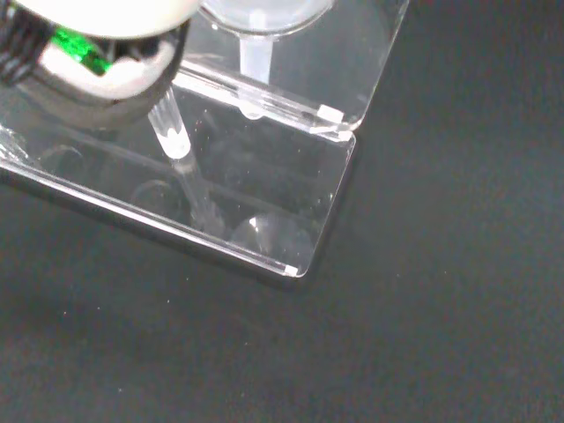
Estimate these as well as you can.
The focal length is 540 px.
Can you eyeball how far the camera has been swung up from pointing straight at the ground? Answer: Approximately 17 deg.
